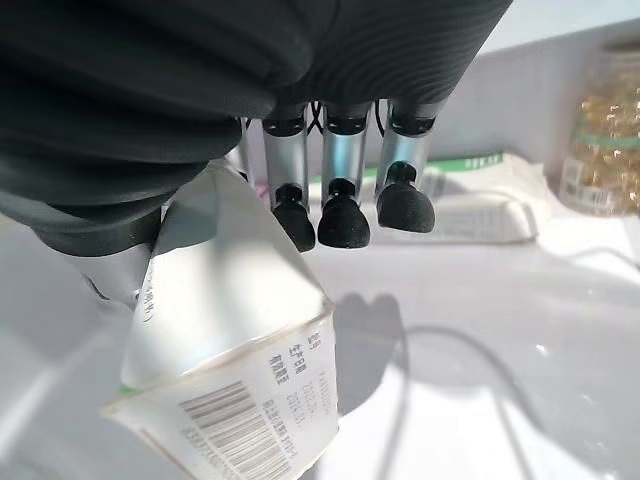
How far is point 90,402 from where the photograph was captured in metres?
0.21

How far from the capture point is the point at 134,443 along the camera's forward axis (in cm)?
18.4

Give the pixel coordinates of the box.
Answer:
(225,310)

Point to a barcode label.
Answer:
(233, 421)
